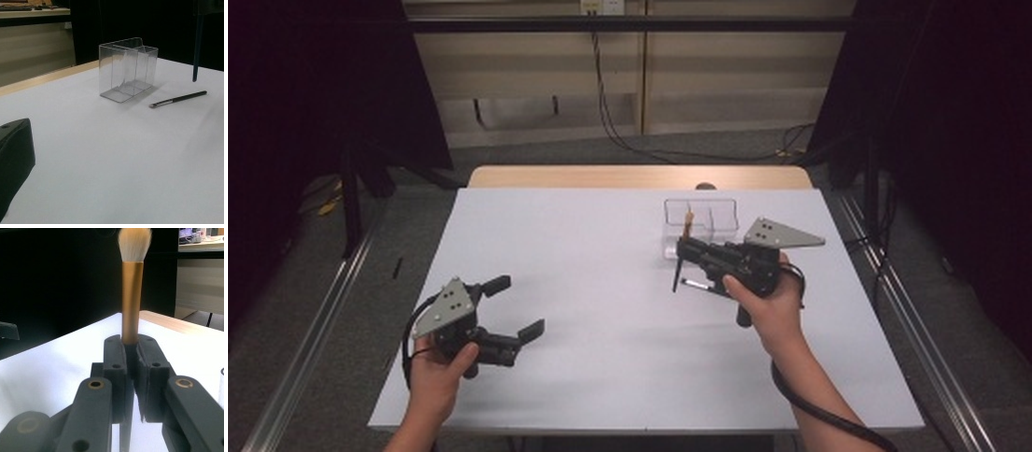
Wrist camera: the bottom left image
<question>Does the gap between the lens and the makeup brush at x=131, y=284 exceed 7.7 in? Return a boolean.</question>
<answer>False</answer>
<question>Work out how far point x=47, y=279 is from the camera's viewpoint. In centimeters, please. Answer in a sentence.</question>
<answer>The distance between the lens and point x=47, y=279 is 124.5 cm.</answer>
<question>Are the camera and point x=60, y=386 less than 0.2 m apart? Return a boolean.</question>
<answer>False</answer>
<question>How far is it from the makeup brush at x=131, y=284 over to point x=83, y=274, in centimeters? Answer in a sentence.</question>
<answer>Between the makeup brush at x=131, y=284 and point x=83, y=274, the distance is 138.4 cm.</answer>
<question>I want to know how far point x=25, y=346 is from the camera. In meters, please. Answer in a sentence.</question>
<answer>Relative to the camera, point x=25, y=346 sits at a depth of 1.256 m.</answer>
